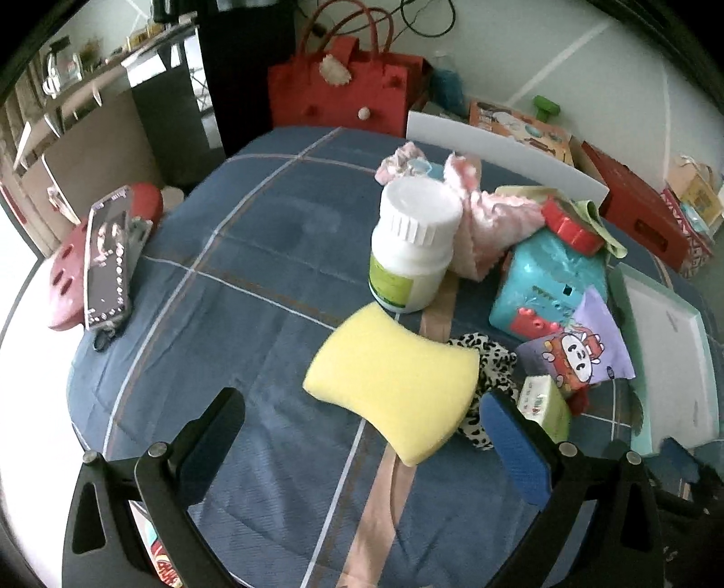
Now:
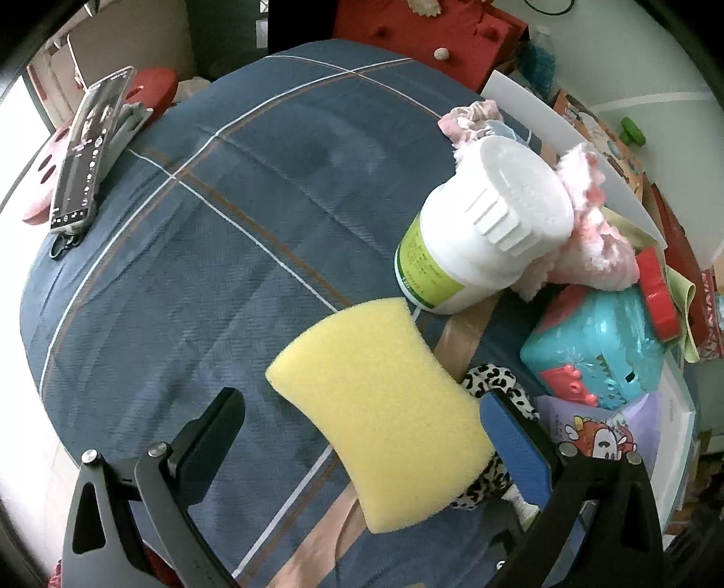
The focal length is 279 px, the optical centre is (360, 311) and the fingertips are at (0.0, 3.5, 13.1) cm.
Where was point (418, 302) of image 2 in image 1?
[394, 307]
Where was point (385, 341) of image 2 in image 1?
[376, 334]
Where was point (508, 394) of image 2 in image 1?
[485, 349]
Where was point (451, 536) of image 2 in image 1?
[487, 481]
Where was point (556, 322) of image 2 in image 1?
[502, 285]
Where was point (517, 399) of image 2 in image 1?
[493, 349]
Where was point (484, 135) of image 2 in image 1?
[410, 172]
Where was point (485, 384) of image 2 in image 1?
[465, 344]
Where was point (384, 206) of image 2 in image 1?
[353, 252]
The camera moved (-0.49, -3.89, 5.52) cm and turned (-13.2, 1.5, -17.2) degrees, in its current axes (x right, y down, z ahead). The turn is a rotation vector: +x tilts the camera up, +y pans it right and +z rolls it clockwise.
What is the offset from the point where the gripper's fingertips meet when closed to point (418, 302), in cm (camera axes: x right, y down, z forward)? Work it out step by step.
In image 1: (394, 307)
Lens distortion: small
With the camera's turn undone = (394, 307) rotated by (13.2, -1.5, 17.2) degrees = (397, 252)
Shift in y = 252 − 302 = -50 px
Pixels from centre = 252 − 311 = -59 px
Depth = (focal length × move down − pixels from centre × move ahead) / shift = (279 × (-3.89) − (-59) × 5.52) / (-50) = (-1085.31 − (-325.68)) / (-50) = -759.63 / (-50) = 15.2 cm
Right of the camera = (x − centre x) × depth / focal length = (418 − 360) × 15.2 / 279 = 3.2 cm
Down from the camera = (y − centre y) × depth / focal length = (302 − 311) × 15.2 / 279 = -0.5 cm
From the fingertips = (right, down, depth) − fingertips = (3.2, -0.5, 15.2) − (0.0, 3.5, 13.1) = (3.2, -4.0, 2.1) cm
Between the fingers? no
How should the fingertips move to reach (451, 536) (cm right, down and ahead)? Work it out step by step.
In image 1: (487, 481)
Lens distortion: too large to triangulate
Depth ≈ 12.4 cm
Right of the camera ≈ 5.7 cm
Down from the camera ≈ 14.0 cm
From the fingertips = (right, down, depth) − fingertips = (5.7, 14.0, 12.4) − (0.0, 3.5, 13.1) = (5.7, 10.5, -0.7) cm
Between the fingers? no
